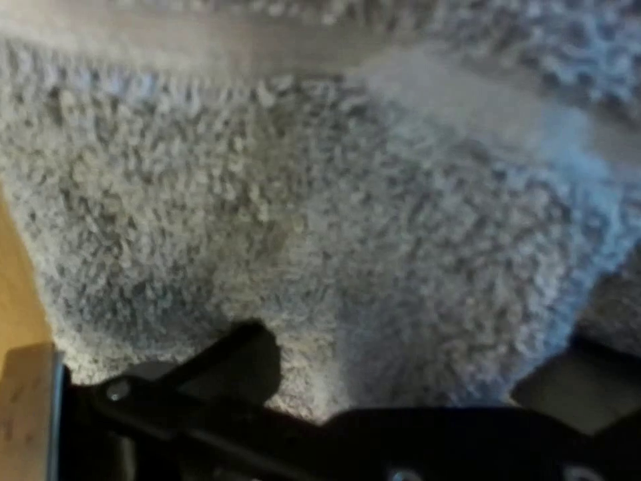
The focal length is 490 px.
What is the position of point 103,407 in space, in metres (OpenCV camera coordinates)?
(-0.040, 0.031, 0.088)

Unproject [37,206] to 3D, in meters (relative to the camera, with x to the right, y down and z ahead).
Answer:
(-0.061, -0.007, 0.103)

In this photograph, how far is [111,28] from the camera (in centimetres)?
8.8

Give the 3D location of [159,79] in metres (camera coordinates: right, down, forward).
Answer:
(-0.030, -0.030, 0.089)

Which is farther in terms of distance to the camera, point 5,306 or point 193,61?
point 5,306

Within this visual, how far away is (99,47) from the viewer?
0.290 feet

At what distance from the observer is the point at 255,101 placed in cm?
9.0

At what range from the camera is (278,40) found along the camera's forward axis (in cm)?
8.7

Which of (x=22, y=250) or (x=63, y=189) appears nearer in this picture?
(x=63, y=189)

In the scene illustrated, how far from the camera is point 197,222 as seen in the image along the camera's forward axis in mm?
104

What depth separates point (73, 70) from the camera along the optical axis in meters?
0.09

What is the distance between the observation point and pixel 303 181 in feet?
0.33

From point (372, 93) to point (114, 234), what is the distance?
0.06 metres

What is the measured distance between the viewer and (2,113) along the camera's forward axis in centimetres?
9.4

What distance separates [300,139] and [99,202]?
0.04 metres

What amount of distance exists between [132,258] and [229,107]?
1.64 inches

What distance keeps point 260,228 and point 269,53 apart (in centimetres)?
3.7

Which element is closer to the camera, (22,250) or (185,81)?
(185,81)

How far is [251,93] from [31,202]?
5.4cm

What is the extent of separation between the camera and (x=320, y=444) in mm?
77
